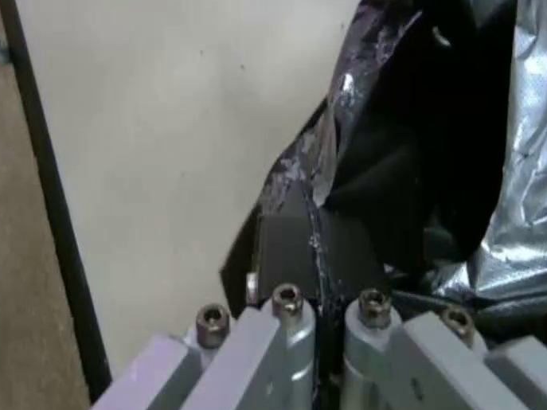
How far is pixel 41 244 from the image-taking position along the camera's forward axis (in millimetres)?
665

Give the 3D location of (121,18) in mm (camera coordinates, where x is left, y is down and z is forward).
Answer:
(217, -200, 549)

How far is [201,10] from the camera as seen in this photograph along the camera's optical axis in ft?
1.443

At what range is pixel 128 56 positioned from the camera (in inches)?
21.36

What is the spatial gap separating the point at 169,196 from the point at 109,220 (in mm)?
157

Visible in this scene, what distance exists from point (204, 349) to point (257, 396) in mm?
20

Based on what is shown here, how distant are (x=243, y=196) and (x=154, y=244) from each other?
17.7 centimetres

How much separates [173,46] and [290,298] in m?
0.432

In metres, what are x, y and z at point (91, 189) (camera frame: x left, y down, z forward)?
(0.294, -0.020, 0.631)

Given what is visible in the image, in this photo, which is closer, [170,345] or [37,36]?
[170,345]

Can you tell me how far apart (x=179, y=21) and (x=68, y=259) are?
14.58 inches

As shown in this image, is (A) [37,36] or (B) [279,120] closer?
(B) [279,120]

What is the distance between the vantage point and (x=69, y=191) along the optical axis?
68.0cm

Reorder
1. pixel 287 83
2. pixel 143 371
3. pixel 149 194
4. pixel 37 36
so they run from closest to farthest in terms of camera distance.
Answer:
pixel 143 371 → pixel 287 83 → pixel 149 194 → pixel 37 36

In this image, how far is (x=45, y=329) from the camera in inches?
24.20

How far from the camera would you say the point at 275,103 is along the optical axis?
0.376m

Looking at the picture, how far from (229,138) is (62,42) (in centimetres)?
42.8

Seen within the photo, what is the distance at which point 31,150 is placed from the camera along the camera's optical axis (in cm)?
72.2

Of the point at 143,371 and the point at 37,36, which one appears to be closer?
the point at 143,371

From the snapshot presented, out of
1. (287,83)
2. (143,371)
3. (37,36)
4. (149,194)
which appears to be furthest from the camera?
(37,36)

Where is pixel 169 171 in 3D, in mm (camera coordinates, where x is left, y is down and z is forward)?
(133, -32, 498)

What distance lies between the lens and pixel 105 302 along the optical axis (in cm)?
62.1

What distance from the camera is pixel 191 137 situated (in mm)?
466
